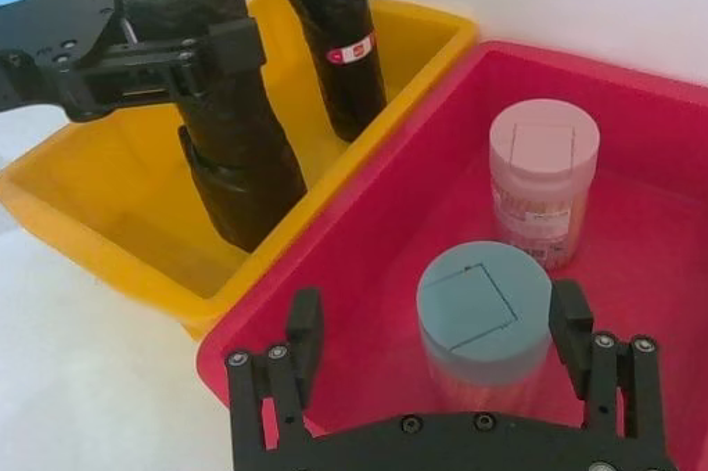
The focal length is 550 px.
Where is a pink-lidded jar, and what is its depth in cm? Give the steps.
Location: (541, 180)
Edges: (491, 174), (590, 189)
Size in pixels = √((590 - 491)² + (189 - 174)²) = 100 px
Real size ≈ 4.5 cm
Depth = focal length · real size / size in pixels = 550 · 4.5 / 100 = 24.8 cm
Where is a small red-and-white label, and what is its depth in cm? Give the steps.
Location: (351, 54)
Edges: (330, 61), (372, 44)
Size in pixels = √((372 - 330)² + (61 - 44)²) = 45 px
Real size ≈ 2.8 cm
Depth = focal length · real size / size in pixels = 550 · 2.8 / 45 = 34.2 cm
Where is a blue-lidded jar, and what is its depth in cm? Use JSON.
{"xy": [482, 310], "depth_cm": 19.0}
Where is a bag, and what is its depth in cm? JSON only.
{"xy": [234, 153], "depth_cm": 25.7}
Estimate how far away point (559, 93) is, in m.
0.32
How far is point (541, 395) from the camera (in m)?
0.25
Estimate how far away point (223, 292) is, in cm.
22.3
